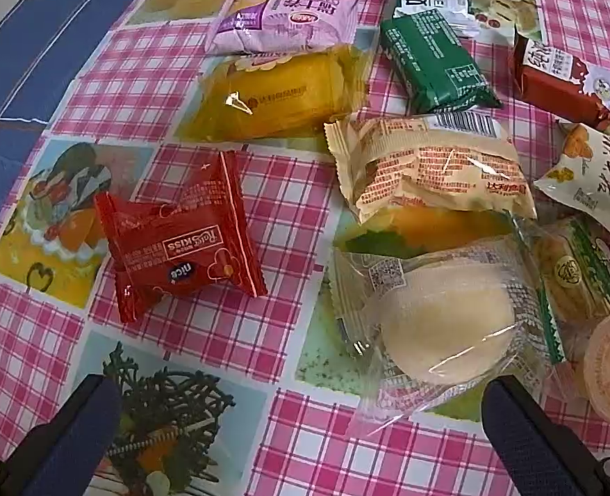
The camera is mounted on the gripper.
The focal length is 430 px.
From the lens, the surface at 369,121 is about 206 millimetres away.
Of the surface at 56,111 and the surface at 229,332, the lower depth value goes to the surface at 229,332.
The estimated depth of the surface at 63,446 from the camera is 70 millimetres.
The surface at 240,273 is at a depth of 209 millimetres.
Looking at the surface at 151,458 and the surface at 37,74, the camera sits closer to the surface at 151,458.
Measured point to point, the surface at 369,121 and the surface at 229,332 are 129 millimetres apart.
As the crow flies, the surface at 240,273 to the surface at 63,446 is 143 millimetres.
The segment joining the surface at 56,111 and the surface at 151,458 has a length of 297 millimetres.
